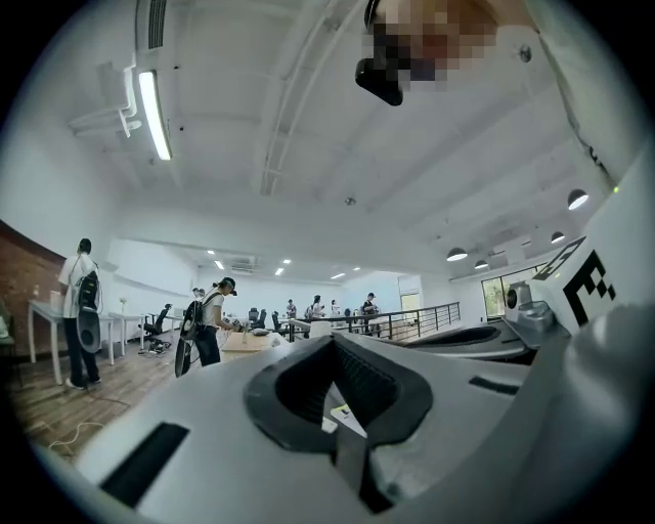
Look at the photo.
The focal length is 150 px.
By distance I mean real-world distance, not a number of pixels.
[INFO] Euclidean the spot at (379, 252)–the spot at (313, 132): 3.11 meters.
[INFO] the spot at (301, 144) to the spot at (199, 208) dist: 2.13 meters.
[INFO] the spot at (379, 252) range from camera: 3.99 meters.
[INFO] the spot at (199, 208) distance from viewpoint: 2.25 meters.
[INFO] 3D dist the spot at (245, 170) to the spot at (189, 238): 1.55 meters.
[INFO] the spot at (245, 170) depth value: 2.36 meters.
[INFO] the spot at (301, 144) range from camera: 2.06 meters.
